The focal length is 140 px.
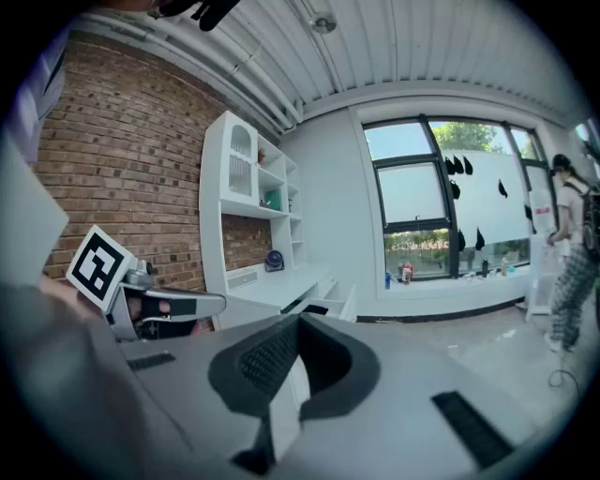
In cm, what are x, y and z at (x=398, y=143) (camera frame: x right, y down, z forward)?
(126.6, -127.8, 141.7)

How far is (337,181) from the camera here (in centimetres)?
149.5

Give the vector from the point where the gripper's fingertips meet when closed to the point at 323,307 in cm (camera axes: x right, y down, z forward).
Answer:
(13.9, 34.4, 69.6)

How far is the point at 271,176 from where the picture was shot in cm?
112.3

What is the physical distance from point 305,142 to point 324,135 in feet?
0.884

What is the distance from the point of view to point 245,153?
86.2 cm

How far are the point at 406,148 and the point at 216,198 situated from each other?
2169 millimetres

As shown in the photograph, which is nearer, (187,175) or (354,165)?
(187,175)

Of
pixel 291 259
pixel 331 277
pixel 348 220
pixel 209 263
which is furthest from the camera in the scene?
pixel 348 220

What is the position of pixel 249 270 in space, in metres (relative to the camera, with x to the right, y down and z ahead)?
(-0.358, 0.199, 0.925)

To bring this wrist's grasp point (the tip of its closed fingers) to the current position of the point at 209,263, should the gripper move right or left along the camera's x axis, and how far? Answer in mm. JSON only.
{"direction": "left", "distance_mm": 531}

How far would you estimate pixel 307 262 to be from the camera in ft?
5.404

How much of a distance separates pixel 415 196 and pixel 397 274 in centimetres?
98.2

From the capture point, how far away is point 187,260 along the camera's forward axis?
738mm

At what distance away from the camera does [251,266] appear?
3.763 feet

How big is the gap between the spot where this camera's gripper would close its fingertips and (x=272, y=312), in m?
0.501

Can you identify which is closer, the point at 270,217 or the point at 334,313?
the point at 334,313

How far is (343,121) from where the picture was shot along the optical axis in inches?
56.00

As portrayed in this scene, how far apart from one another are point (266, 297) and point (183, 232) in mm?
659

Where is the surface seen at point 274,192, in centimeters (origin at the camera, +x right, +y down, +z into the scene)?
(-26.3, -46.1, 128.1)

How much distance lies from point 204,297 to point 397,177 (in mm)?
2041

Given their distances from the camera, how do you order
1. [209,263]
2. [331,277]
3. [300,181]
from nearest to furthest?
[209,263] → [331,277] → [300,181]

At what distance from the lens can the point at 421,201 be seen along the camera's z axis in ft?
4.479

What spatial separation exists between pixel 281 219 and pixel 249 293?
80.0 centimetres

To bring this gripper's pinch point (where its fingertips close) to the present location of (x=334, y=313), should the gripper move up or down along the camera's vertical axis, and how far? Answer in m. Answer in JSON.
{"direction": "down", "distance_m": 0.374}

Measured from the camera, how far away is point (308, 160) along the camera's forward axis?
63.40 inches

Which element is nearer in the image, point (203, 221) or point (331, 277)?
point (203, 221)
